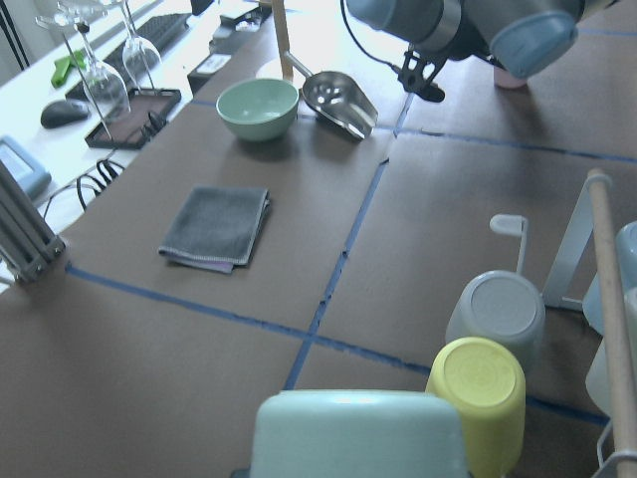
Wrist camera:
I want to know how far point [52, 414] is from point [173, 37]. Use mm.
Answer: around 1130 mm
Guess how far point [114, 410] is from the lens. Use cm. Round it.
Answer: around 47 cm
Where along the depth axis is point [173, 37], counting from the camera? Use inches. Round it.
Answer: around 51 in
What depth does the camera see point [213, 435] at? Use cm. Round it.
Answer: around 44 cm
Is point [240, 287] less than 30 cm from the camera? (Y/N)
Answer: N
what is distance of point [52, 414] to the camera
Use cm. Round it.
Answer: around 47 cm
